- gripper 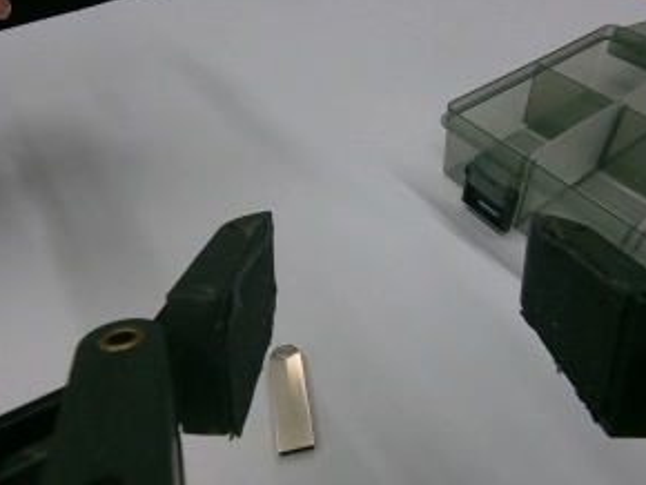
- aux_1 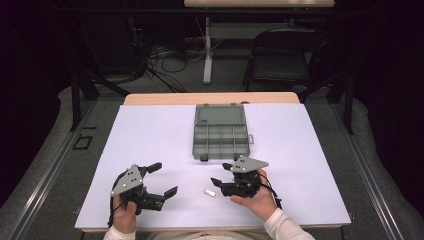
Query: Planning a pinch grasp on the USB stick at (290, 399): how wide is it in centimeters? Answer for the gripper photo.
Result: 1.4 centimeters
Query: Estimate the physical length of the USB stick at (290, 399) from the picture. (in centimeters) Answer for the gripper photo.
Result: 3.9 centimeters
